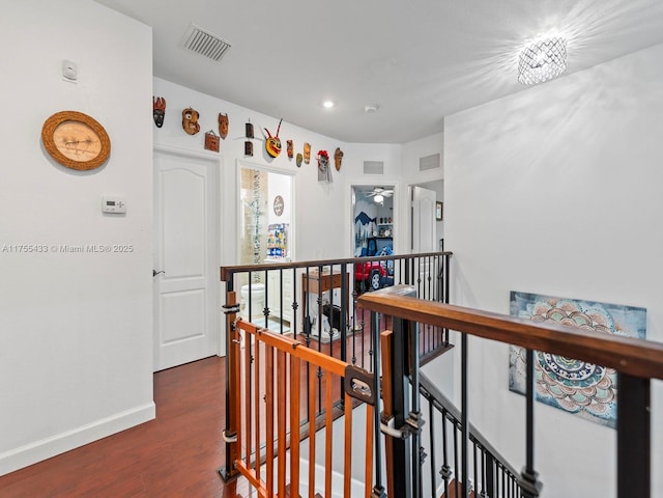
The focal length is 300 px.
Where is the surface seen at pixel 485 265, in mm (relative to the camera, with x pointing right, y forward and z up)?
(1656, 3254, -173)

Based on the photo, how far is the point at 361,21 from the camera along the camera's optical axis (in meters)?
2.04

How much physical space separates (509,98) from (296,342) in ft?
10.8

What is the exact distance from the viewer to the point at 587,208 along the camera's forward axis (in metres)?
2.62

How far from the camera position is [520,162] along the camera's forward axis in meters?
3.00

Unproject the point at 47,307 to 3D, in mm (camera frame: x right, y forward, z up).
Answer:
(-1652, 1756, -340)

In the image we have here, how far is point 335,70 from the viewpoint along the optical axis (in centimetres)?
261

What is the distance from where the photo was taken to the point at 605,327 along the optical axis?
99.6 inches

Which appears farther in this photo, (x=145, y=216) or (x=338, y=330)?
(x=338, y=330)

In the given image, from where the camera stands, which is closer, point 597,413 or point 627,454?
point 627,454

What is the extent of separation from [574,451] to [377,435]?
9.93ft

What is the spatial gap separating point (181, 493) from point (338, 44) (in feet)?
9.72

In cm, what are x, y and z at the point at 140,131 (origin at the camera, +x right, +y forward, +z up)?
(-130, 206, 80)

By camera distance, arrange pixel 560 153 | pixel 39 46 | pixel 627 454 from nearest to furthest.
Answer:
pixel 627 454, pixel 39 46, pixel 560 153

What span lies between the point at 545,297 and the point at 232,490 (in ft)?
9.66

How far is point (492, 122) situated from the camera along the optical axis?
10.5 feet

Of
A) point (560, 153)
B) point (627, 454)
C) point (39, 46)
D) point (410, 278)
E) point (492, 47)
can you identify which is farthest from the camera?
point (410, 278)

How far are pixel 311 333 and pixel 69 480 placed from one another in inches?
100

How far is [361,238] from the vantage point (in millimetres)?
7867

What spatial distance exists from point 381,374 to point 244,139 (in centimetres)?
307

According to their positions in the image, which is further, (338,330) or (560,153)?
(338,330)

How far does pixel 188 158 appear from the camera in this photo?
296cm

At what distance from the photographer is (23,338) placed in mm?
1688
